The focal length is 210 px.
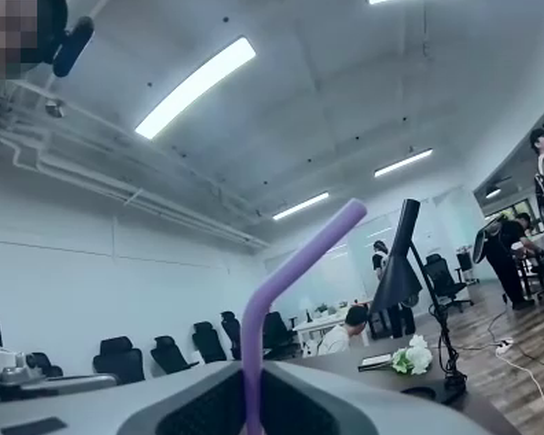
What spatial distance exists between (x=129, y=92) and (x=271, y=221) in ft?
14.205

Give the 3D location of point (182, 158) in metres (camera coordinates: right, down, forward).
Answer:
(-1.465, -1.020, 3.311)

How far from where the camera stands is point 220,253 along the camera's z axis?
4116mm

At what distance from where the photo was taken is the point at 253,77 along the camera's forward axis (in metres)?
2.521

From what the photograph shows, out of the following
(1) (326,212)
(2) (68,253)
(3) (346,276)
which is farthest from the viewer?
(1) (326,212)

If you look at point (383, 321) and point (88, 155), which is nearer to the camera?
point (88, 155)

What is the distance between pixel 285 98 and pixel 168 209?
7.650 feet

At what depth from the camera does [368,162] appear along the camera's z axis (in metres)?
4.724

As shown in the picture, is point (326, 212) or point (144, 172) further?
point (326, 212)

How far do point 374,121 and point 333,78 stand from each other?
4.675ft

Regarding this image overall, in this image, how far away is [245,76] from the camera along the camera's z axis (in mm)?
2465

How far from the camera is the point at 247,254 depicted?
5.044 metres

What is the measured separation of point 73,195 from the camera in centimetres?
201.3

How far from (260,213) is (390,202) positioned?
2964 mm

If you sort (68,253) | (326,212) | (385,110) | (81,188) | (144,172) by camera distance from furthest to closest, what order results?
(326,212) → (385,110) → (144,172) → (81,188) → (68,253)

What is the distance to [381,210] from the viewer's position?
4.537 metres

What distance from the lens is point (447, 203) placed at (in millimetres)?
3927

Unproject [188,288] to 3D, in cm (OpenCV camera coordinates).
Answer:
(-132.8, 110.2, 299.7)

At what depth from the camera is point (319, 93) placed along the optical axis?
9.859ft

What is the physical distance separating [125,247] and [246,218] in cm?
285.1

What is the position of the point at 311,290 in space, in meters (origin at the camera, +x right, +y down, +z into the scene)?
(0.956, 1.710, 4.694)

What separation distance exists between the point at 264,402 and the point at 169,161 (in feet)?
11.759

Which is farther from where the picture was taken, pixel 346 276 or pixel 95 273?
pixel 346 276
